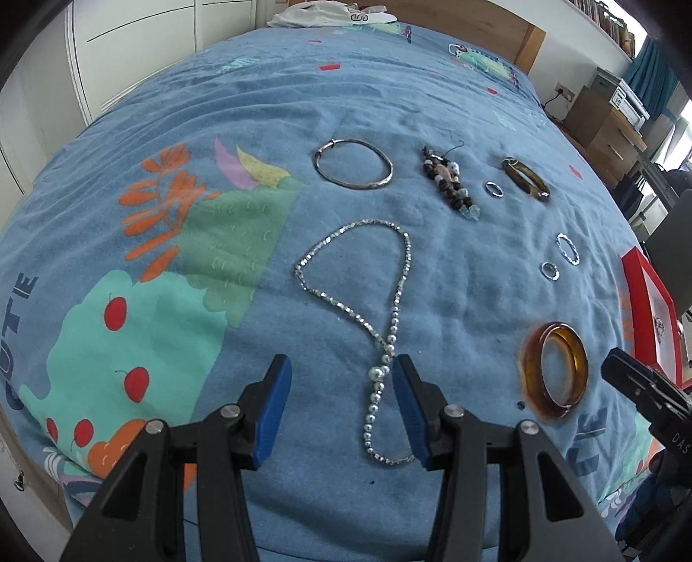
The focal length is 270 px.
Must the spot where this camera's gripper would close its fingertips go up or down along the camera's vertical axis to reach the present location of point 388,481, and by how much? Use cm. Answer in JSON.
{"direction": "down", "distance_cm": 6.3}

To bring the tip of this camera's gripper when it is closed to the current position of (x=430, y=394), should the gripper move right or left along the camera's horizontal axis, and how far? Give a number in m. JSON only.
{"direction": "right", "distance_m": 0.031}

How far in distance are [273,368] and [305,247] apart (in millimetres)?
86

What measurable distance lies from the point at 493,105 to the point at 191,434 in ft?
2.348

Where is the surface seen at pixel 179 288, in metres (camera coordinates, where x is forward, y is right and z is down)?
(0.143, -0.101, -0.002)

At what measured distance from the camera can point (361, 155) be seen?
217 mm

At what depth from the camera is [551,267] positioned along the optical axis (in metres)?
0.191

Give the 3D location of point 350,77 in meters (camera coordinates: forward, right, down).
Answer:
(0.308, 0.011, -0.327)

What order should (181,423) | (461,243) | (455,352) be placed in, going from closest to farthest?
1. (181,423)
2. (455,352)
3. (461,243)

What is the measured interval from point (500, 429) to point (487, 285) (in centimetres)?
12.8

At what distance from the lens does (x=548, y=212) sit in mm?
228

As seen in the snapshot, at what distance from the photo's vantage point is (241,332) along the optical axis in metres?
0.137

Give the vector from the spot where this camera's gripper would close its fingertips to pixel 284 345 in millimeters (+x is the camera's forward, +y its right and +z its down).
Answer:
(7, -31, -6)

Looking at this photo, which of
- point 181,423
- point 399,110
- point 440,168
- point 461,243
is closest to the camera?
point 181,423

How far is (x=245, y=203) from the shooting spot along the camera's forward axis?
6.87 inches

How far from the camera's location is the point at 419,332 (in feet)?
0.499

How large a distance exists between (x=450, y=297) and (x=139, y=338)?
0.656 ft

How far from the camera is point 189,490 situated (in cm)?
9.0

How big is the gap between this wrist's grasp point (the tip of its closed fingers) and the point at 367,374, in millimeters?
18

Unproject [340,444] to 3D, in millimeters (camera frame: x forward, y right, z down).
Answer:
(118, -1, 77)

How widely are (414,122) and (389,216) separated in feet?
0.553

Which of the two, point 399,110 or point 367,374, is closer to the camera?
point 367,374

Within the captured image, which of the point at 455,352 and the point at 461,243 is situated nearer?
the point at 455,352

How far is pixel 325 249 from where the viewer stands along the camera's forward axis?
16.8 cm

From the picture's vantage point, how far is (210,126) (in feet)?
0.701

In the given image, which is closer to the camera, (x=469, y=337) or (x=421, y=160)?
(x=469, y=337)

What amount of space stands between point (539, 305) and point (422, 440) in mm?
172
